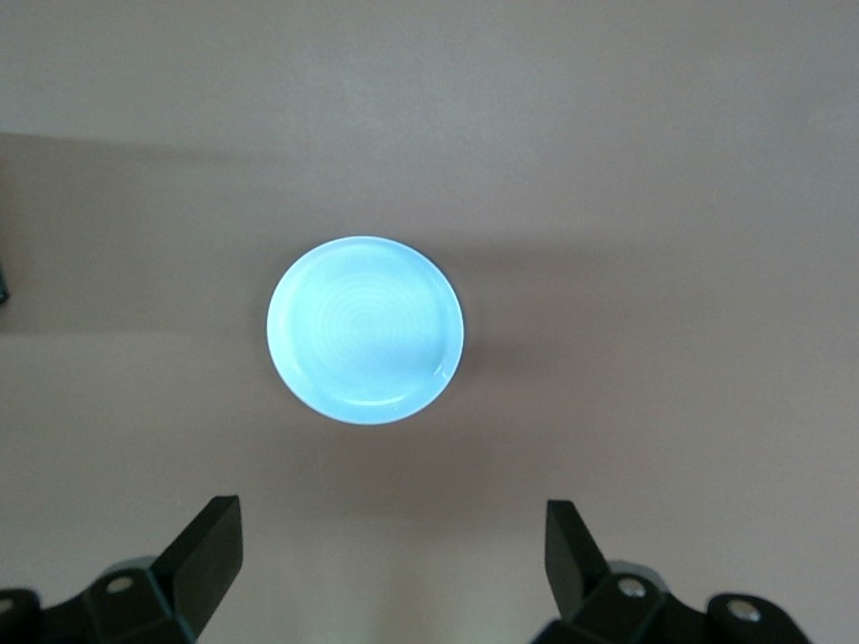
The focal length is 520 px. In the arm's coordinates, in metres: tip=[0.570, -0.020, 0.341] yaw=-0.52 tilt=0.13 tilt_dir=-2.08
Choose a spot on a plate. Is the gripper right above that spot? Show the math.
Plate: pixel (365, 332)
Going straight down, the gripper lands at: (417, 296)
Error right in the picture ≈ -0.051 m
Error up in the picture ≈ -0.035 m
Picture right, in the arm's axes = (cos(yaw), sin(yaw)) = (cos(-0.52), sin(-0.52)) = (0.868, -0.497)
Picture up, in the arm's axes = (-sin(yaw), cos(yaw)) = (0.497, 0.868)
Move = error right * picture right + error up * picture up = -0.051 * (0.868, -0.497) + (-0.035) * (0.497, 0.868) = (-0.062, -0.005) m
New position = tip + move = (0.570, -0.020) + (-0.062, -0.005) = (0.508, -0.025) m
Length of the move = sqrt((-0.062)^2 + (-0.005)^2) = 0.062 m
Lined up (within 0.02 m)? 0.062 >= 0.02, so no
